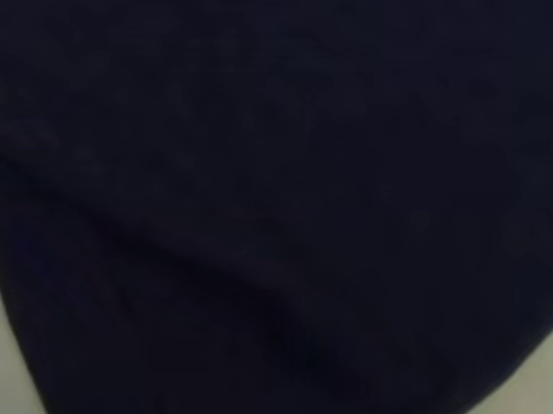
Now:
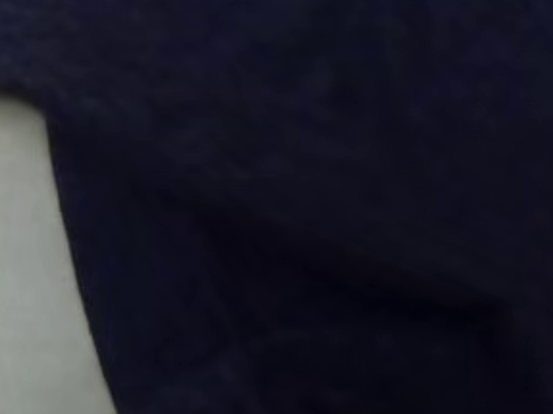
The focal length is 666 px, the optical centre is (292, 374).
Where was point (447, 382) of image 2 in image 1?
[267, 308]
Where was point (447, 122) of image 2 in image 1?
[265, 121]
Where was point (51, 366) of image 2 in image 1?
out of view
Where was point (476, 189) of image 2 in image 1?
[285, 172]
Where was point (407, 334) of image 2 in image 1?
[237, 276]
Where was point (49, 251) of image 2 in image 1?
out of view
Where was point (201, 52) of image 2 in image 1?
[80, 65]
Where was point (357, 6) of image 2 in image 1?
[200, 27]
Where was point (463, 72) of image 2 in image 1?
[278, 81]
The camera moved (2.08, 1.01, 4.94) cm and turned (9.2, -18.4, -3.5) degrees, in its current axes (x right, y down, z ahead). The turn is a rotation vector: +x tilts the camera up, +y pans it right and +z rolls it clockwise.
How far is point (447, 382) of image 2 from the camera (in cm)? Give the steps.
Same point in image 1: (267, 308)
Lens distortion: small
With the camera's turn undone = (267, 308) rotated by (-9.2, 18.4, 3.5) degrees = (487, 421)
Disparity in x = 487 - 447 = 40 px
Pixels from centre = 487 - 292 = 195 px
Depth = (focal length * move right - pixels from centre * move ahead) / disparity = (666 * 2.08 - 195 * 4.94) / 40 = (1385.28 - 963.3) / 40 = 421.98 / 40 = 10.5 cm
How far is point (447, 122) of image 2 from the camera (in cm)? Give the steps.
Same point in image 1: (265, 121)
Lens distortion: too large to triangulate
Depth ~ 11.9 cm
